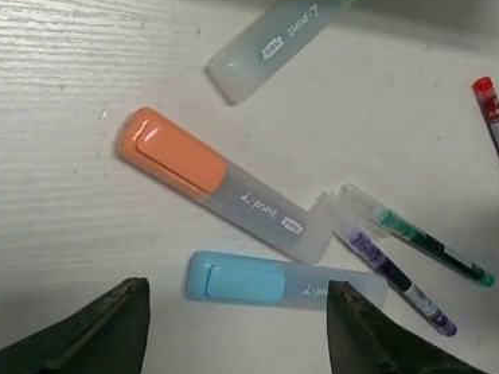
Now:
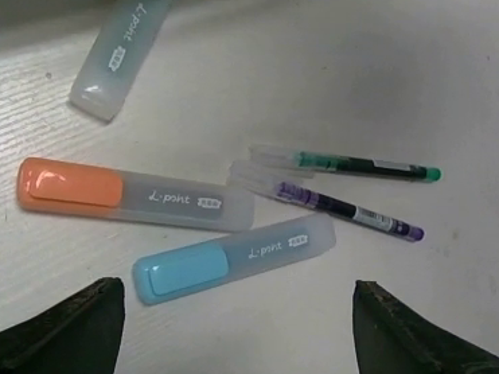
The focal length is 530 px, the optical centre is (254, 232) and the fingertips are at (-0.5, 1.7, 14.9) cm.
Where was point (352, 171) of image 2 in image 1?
[422, 248]
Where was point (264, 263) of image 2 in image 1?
[314, 303]
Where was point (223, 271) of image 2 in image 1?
[277, 296]
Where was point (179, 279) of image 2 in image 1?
[234, 287]
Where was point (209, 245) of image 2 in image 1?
[271, 265]
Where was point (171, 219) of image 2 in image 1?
[250, 226]
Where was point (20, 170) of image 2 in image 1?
[134, 115]
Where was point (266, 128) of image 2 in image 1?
[367, 173]
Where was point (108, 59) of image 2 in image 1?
[263, 45]
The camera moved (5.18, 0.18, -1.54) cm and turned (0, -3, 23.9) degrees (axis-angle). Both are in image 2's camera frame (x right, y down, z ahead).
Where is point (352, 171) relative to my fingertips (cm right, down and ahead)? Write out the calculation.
In image 1: (422, 248)
Lens distortion: small
With the camera's turn undone = (422, 248) rotated by (0, 3, -23.9) degrees = (444, 172)
Disparity in x = 444 - 352 = 92 px
Pixels from centre = 444 - 254 = 190 px
Depth = (focal length · move right - pixels from centre · move ahead) / disparity = (530 · 5.18 - 190 · (-1.54)) / 92 = (2745.4 - (-292.6)) / 92 = 3038 / 92 = 33.0 cm
Right of the camera = (x - centre x) · depth / focal length = (352 - 254) · 33.0 / 530 = 6.1 cm
Down from the camera = (y - centre y) · depth / focal length = (171 - 232) · 33.0 / 530 = -3.8 cm
From the fingertips = (right, down, depth) - fingertips = (6.1, -3.8, 33.0) - (-0.5, 1.7, 14.9) = (6.6, -5.5, 18.1) cm
Would closing now pinch that exact spot? no
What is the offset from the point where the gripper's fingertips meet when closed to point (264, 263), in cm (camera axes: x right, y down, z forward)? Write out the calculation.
In image 1: (314, 303)
Lens distortion: small
With the camera's turn undone = (314, 303) rotated by (0, 3, -23.9) degrees = (365, 267)
Disparity in x = 365 - 264 = 101 px
Pixels from centre = 365 - 254 = 111 px
Depth = (focal length · move right - pixels from centre · move ahead) / disparity = (530 · 5.18 - 111 · (-1.54)) / 101 = (2745.4 - (-170.94)) / 101 = 2916.34 / 101 = 28.9 cm
Right of the camera = (x - centre x) · depth / focal length = (264 - 254) · 28.9 / 530 = 0.5 cm
Down from the camera = (y - centre y) · depth / focal length = (263 - 232) · 28.9 / 530 = 1.7 cm
From the fingertips = (right, down, depth) - fingertips = (0.5, 1.7, 28.9) - (-0.5, 1.7, 14.9) = (1.0, 0.0, 14.0) cm
Would closing now pinch that exact spot? no
